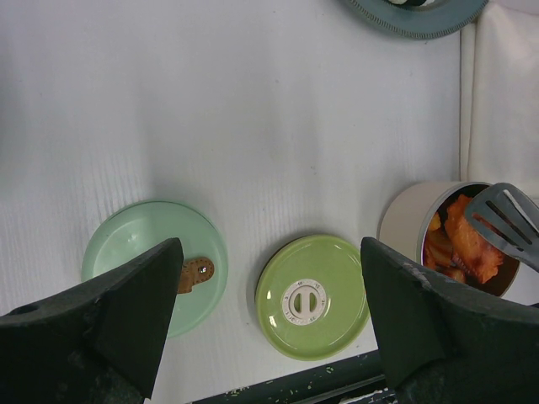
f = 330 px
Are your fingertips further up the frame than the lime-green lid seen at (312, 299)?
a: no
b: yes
b
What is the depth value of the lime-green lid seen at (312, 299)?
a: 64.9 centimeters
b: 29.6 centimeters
b
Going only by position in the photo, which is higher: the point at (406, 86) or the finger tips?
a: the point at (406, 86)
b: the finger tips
a
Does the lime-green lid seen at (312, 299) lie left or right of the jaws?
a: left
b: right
b
